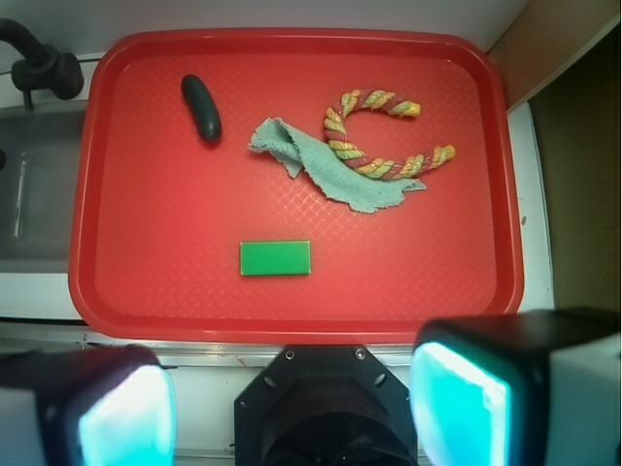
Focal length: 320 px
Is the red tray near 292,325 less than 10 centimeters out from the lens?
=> No
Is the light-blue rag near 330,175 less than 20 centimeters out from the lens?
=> No
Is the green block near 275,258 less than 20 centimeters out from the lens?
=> No
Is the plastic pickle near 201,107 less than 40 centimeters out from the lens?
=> Yes
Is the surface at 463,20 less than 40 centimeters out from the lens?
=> Yes
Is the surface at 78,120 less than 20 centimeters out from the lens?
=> No
